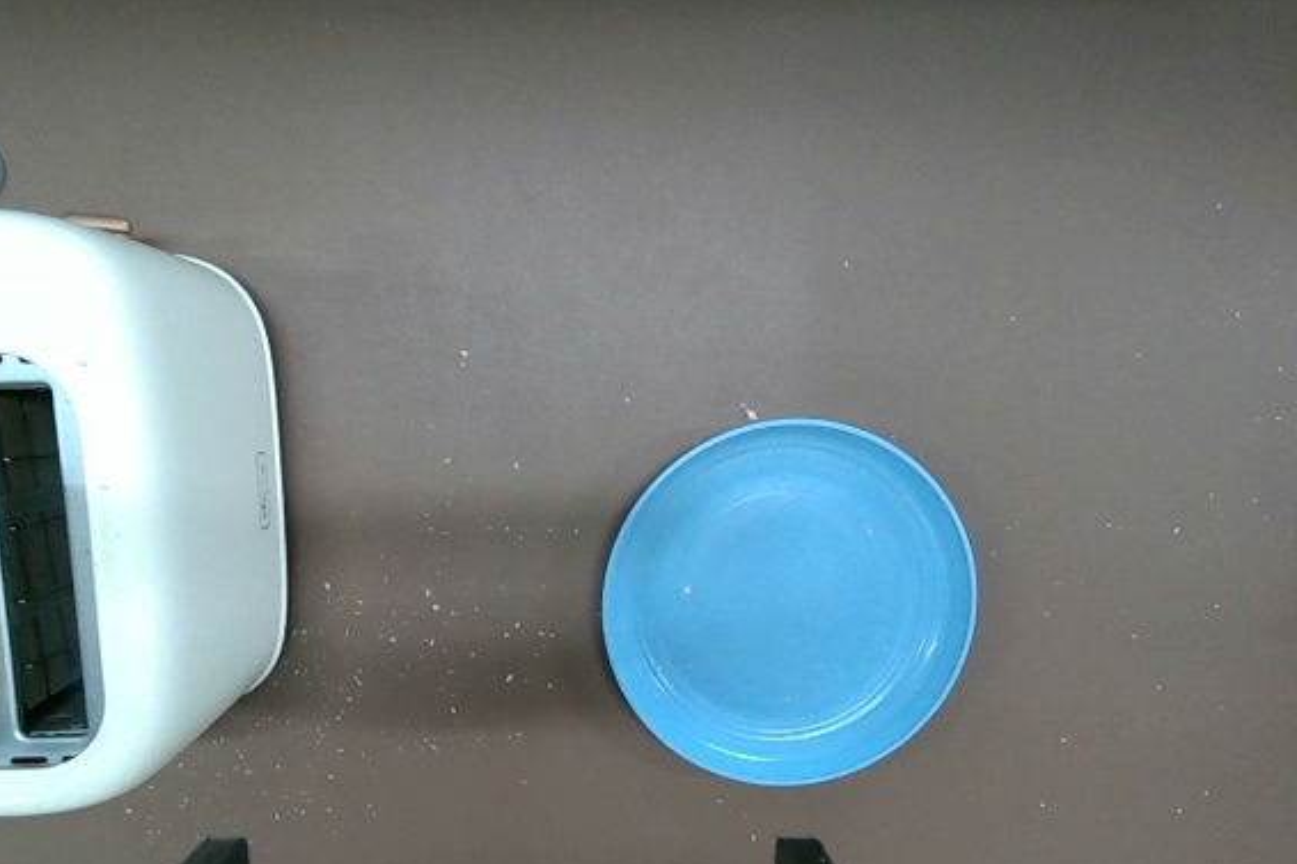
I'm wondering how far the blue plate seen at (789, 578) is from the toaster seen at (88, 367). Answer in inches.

Close to 13.6 inches.

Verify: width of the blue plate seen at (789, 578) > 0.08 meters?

Yes.

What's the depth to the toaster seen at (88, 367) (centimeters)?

It's 30.3 centimeters away.

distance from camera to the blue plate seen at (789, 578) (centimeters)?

Roughly 48.3 centimeters from the viewpoint.

